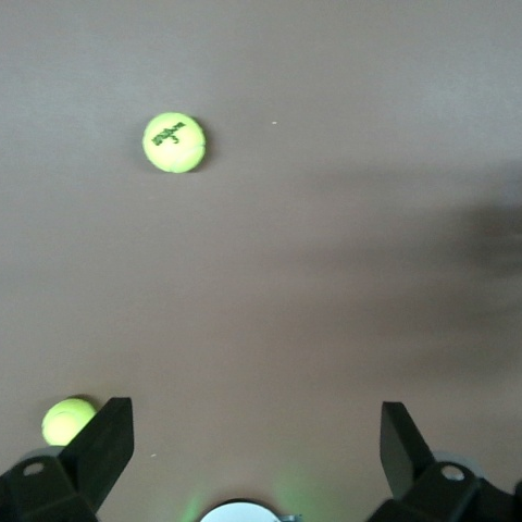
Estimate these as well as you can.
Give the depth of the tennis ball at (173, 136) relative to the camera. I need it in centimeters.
46.6 cm
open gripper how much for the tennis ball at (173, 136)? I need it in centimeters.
6.9 cm
